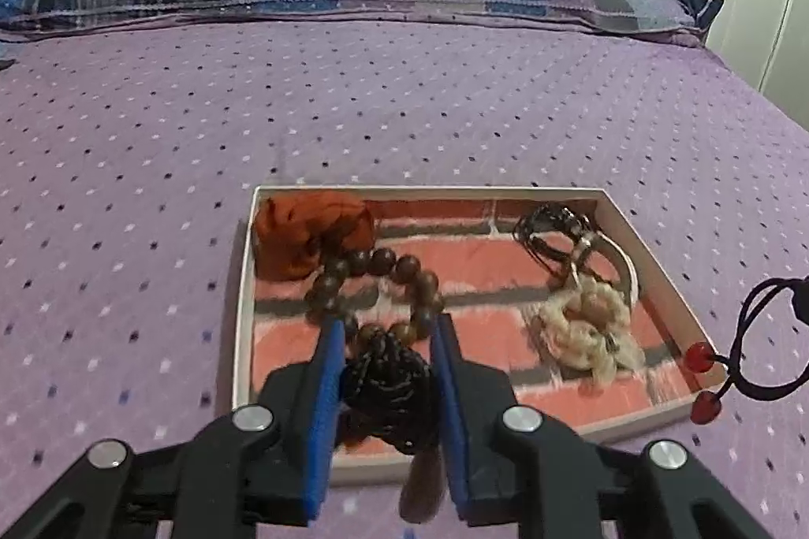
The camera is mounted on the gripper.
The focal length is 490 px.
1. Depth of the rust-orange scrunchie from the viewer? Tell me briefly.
Looks like 33.7 cm.
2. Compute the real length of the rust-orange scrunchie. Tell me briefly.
close to 9.2 cm
